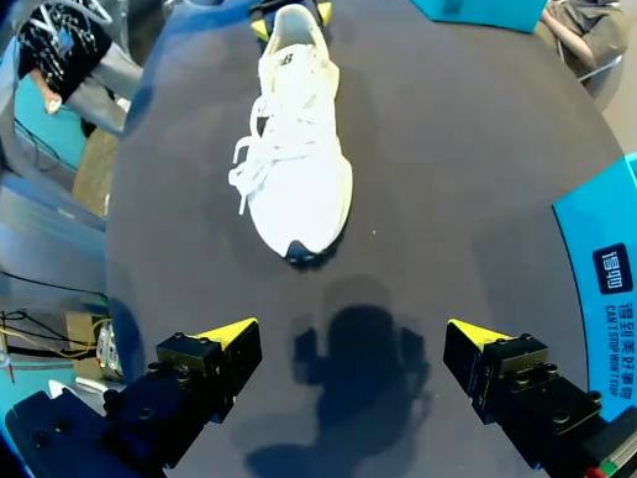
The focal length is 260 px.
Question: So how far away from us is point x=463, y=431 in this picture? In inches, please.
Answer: 7.7 in.

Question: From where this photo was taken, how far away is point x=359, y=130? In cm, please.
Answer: 29.3 cm.

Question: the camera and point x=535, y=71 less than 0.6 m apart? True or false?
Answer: True.

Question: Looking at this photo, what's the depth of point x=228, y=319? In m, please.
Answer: 0.265 m.

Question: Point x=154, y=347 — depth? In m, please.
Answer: 0.270 m.

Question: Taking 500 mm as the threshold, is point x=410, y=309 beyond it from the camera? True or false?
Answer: False.

